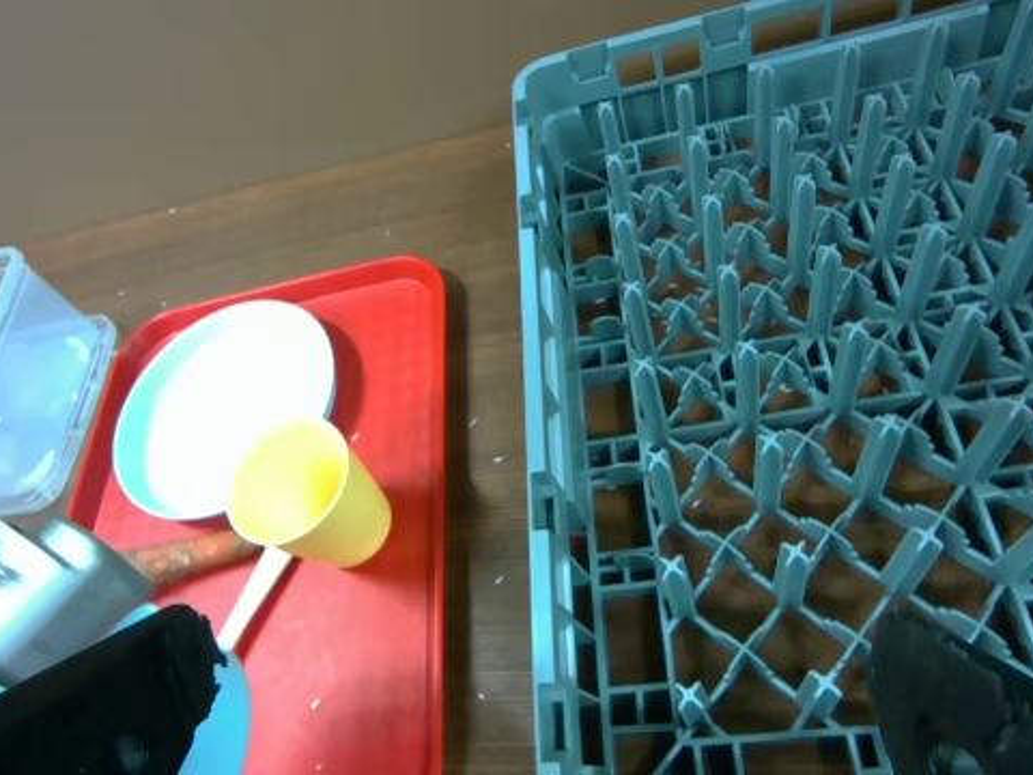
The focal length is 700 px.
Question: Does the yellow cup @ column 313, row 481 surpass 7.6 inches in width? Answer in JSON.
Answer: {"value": false}

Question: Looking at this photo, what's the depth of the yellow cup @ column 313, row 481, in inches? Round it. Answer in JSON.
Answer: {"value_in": 16}

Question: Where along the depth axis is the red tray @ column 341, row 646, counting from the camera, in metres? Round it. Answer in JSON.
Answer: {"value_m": 0.42}

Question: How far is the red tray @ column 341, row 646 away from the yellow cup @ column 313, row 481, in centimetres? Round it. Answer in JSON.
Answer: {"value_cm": 10}

